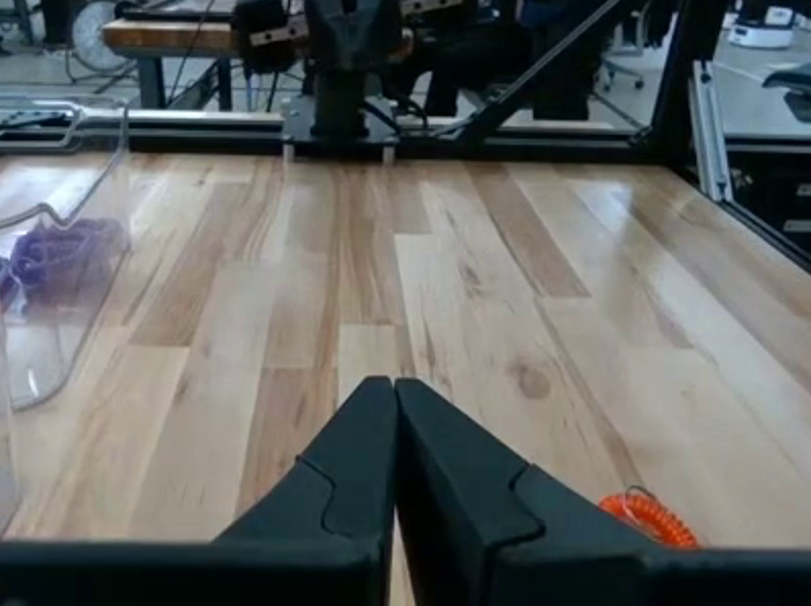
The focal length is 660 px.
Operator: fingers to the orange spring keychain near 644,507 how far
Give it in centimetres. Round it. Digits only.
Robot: 20
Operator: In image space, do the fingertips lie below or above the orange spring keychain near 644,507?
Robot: above
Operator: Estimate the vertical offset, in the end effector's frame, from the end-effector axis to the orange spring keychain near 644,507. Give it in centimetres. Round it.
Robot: 11 down
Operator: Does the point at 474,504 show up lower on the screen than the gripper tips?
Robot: yes
